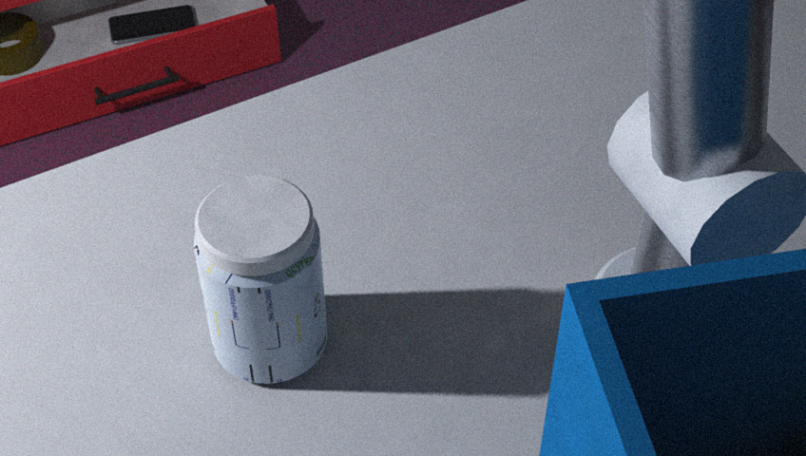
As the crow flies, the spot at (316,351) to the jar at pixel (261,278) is 0.09 meters.
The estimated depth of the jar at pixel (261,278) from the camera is 0.69 meters.
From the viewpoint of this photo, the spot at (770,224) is 0.66 meters away.
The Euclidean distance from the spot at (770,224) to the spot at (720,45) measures 0.14 meters.
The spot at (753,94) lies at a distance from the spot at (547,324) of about 0.25 meters.
